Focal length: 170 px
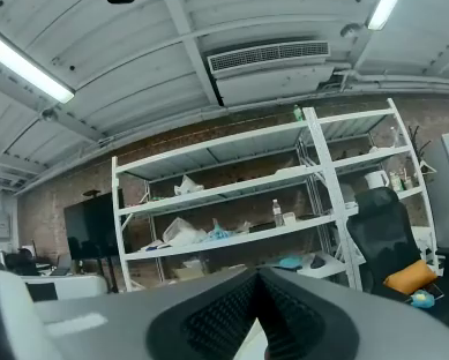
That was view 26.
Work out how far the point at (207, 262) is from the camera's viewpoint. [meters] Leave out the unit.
1.43
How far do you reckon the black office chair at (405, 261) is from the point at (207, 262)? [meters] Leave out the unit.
1.50
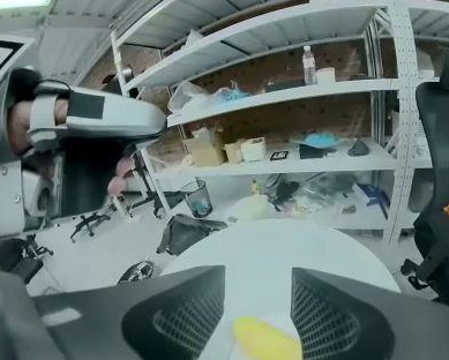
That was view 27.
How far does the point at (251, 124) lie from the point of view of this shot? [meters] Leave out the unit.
1.62
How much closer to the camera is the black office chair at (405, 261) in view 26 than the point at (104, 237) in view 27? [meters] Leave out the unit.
1.35
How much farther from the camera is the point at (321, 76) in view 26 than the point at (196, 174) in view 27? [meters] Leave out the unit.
0.24
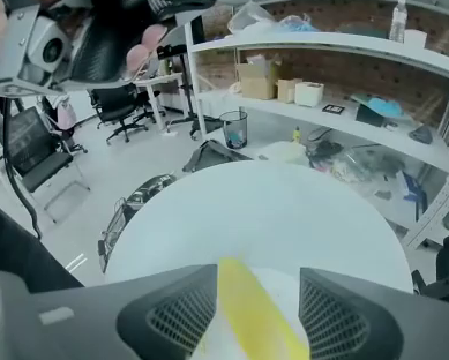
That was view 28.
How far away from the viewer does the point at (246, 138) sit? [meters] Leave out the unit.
1.46
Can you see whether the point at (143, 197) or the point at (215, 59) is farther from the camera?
point at (215, 59)
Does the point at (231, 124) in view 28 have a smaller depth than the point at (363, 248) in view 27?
no
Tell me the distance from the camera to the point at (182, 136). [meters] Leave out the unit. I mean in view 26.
2.30
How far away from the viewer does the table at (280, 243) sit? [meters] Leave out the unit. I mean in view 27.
0.39
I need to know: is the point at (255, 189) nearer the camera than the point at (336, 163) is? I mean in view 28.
yes
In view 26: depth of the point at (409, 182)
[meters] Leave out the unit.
1.05
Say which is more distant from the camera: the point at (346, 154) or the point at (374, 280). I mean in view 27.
point at (346, 154)
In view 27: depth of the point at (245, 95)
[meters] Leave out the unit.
1.05
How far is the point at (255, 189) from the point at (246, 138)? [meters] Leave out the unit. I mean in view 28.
1.16
